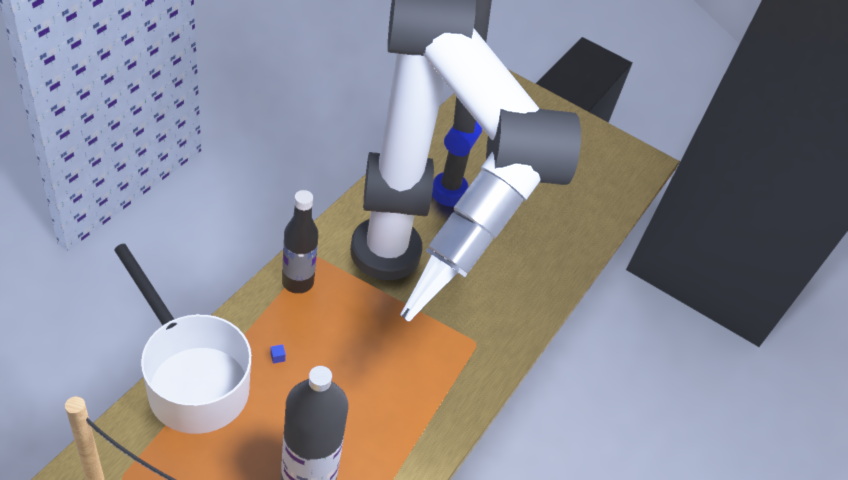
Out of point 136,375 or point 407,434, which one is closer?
point 407,434

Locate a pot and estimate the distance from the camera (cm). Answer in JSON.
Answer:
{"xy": [191, 364], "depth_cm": 156.5}

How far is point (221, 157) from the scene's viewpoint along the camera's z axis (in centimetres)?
310.3

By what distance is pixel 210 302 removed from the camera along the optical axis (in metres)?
2.721

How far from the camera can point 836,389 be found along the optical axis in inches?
112.39

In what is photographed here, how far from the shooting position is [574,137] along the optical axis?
4.200 feet

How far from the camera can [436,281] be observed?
1.296 m

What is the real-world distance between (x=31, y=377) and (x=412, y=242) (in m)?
1.304

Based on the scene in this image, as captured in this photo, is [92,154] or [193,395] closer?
[193,395]

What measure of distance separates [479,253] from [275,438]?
1.611ft

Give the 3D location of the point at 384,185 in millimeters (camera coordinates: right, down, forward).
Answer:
(-68, -94, 1591)

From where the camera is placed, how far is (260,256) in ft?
9.376

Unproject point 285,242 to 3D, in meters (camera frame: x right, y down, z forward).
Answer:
(-0.241, 0.004, 1.608)

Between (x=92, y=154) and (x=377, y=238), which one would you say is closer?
(x=377, y=238)

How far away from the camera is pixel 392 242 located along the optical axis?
1.705 meters

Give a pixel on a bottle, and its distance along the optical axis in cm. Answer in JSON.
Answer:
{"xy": [300, 246], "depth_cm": 159.4}

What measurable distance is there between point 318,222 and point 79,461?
2.069 ft

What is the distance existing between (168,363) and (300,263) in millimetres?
280

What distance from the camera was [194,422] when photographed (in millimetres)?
1459
